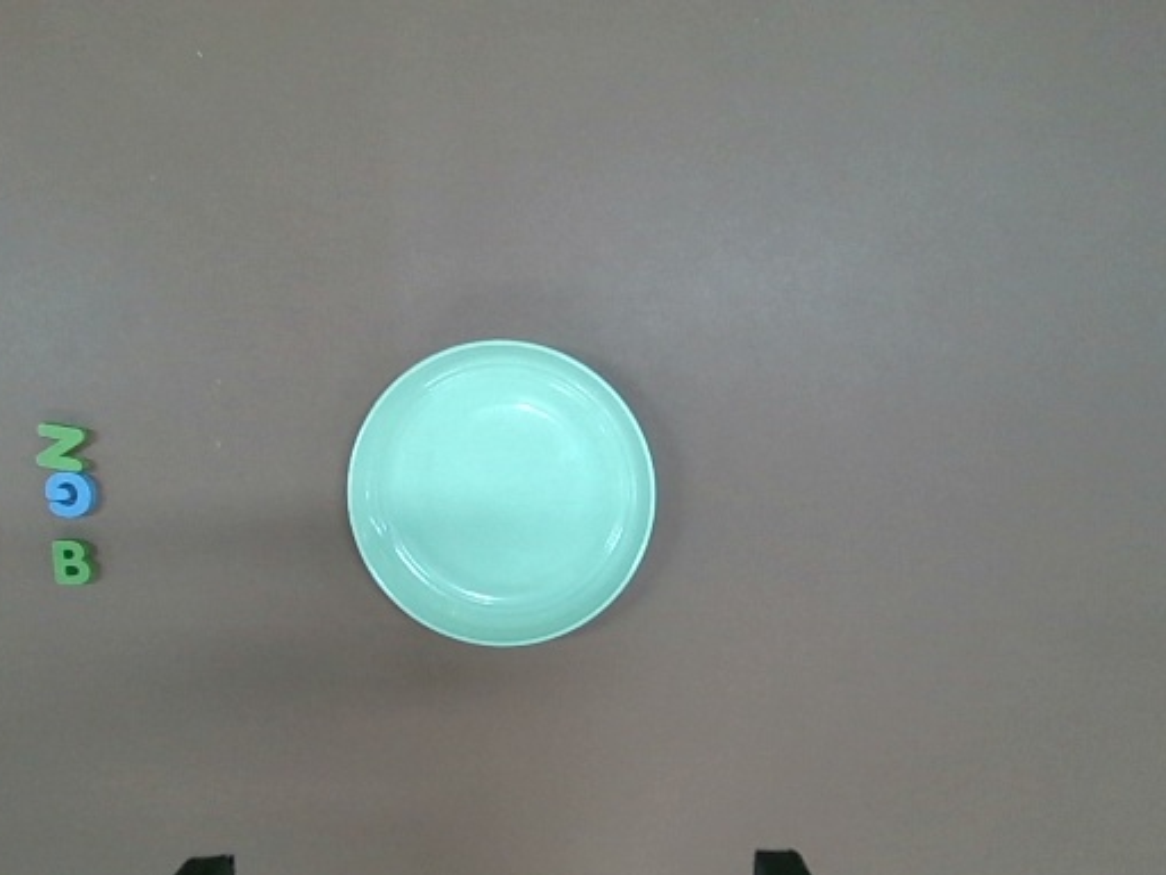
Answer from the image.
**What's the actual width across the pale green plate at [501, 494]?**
0.199 m

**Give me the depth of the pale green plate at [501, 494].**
0.586 m

